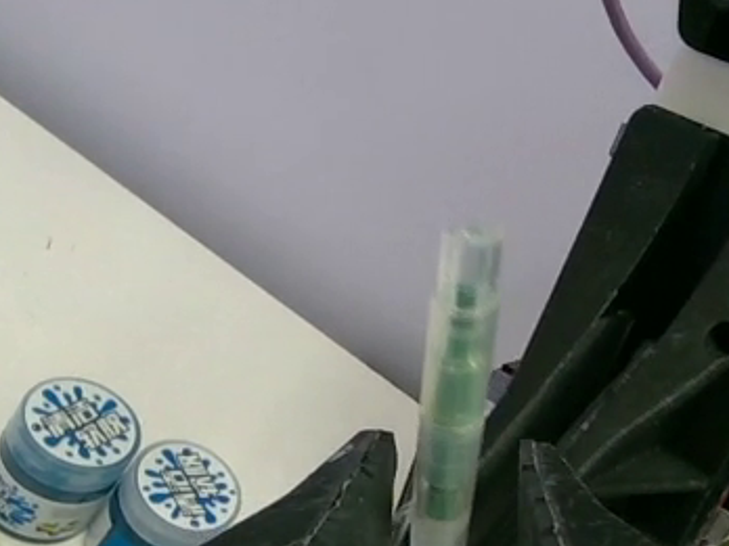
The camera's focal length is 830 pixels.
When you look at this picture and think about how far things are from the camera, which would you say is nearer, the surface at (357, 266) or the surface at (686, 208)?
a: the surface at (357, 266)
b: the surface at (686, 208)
b

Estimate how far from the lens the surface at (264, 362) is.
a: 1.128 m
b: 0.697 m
b

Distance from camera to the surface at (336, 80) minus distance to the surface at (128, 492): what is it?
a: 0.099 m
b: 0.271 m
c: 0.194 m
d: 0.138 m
b

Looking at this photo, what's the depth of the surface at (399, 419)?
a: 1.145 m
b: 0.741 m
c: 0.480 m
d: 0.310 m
b

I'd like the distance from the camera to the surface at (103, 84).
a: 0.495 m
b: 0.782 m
b

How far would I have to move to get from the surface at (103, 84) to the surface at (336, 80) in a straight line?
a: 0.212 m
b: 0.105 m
a

